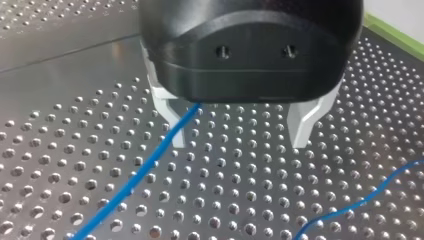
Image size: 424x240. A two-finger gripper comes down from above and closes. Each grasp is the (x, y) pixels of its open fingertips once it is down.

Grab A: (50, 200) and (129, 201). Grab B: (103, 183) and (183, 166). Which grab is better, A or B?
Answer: B

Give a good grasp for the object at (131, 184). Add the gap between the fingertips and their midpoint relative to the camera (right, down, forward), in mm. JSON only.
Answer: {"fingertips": [[125, 165], [143, 200]], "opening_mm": 30, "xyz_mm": [-55, 36, 208]}

